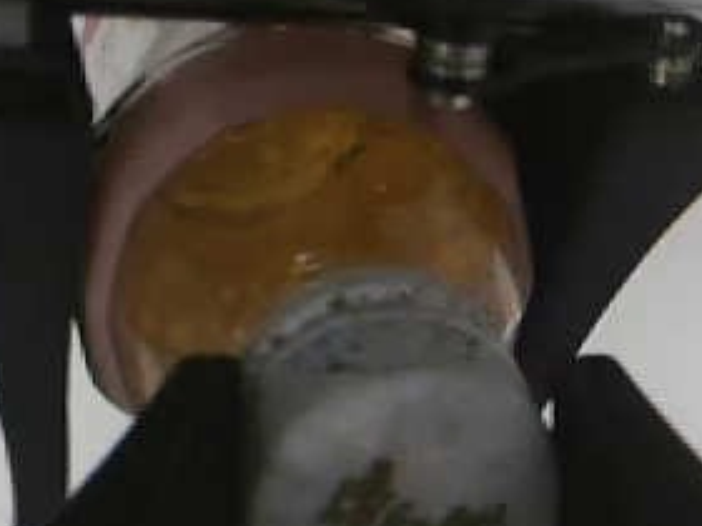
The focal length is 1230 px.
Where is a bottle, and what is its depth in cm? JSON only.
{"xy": [309, 224], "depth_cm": 12.9}
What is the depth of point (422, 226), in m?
0.133
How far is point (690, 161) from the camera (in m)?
0.152
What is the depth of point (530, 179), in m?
0.164
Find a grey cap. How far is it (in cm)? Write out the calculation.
Pixel: (402, 467)
Opposite edges: (250, 463), (554, 459)
Apparent size = sqrt((554 - 250)**2 + (463 - 459)**2) = 304 px
Physical size ~ 2.5 cm
Depth = focal length * physical size / apparent size = 1230 * 2.5 / 304 = 10.1 cm
